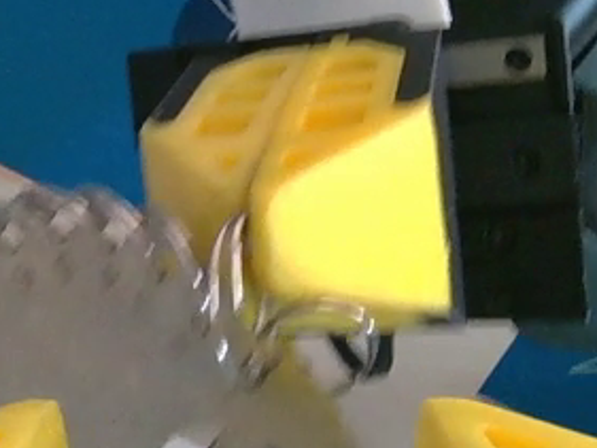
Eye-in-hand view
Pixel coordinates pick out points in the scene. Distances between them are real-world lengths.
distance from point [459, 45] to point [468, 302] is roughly 0.06 meters
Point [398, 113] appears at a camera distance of 0.13 meters.
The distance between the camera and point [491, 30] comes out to 0.19 meters.
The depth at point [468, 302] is 0.19 meters.
